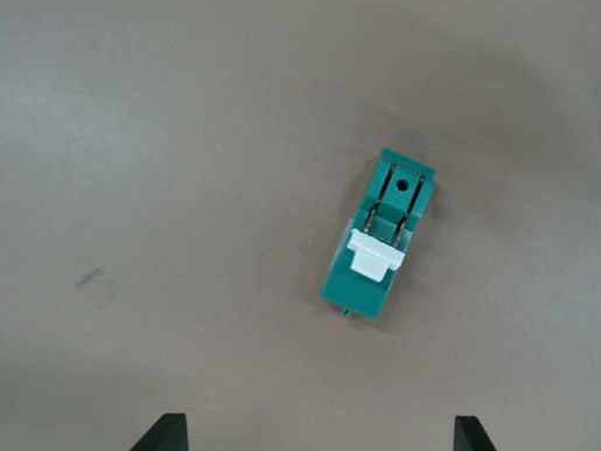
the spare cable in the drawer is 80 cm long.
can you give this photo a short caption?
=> small part on a plain surface
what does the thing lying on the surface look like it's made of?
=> it looks like it's mostly plastic.
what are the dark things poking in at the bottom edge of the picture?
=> the gripper's finger tips
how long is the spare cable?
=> 80 cm
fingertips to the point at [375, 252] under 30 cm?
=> Yes
